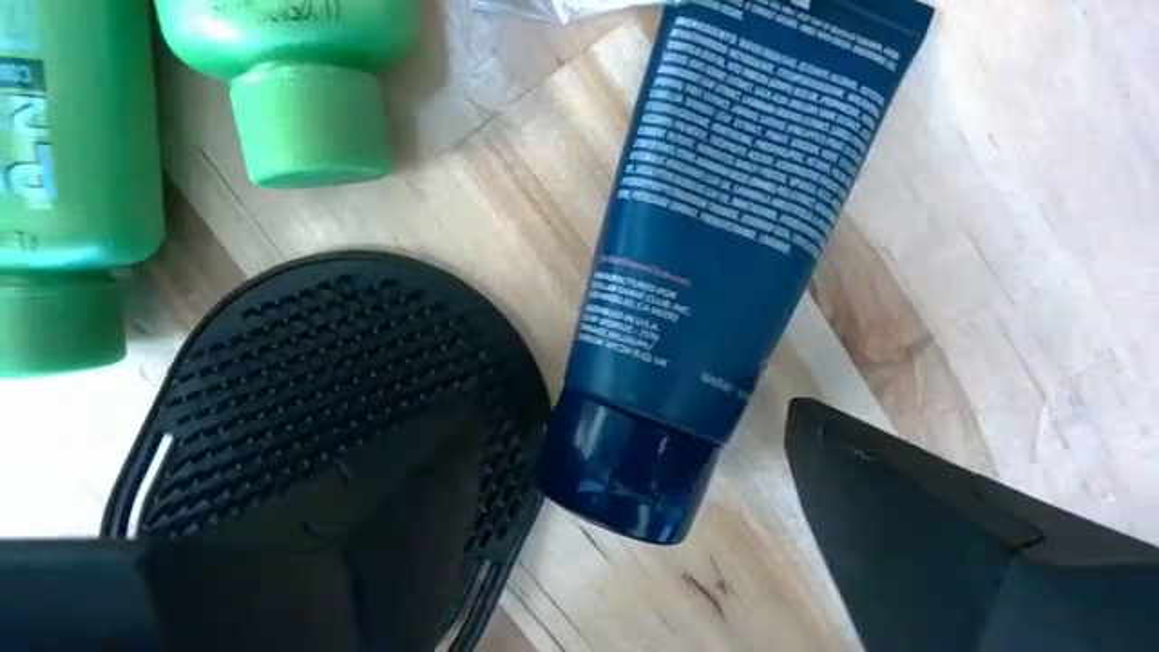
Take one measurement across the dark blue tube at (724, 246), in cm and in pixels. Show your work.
Physical span ≈ 3.7 cm
Endpoints: (610, 193), (805, 285)
Span in the image = sqrt((805 - 610)^2 + (285 - 193)^2) = 216 px
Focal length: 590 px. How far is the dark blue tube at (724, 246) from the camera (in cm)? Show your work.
Depth = focal length * physical span / span in the image = 590 * 3.7 / 216 = 10.1 cm
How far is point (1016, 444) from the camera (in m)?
0.120
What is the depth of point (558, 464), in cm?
9.7
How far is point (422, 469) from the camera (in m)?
0.075
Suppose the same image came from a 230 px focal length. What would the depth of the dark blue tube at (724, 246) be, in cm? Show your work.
Depth = focal length * physical span / span in the image = 230 * 3.7 / 216 = 3.9 cm
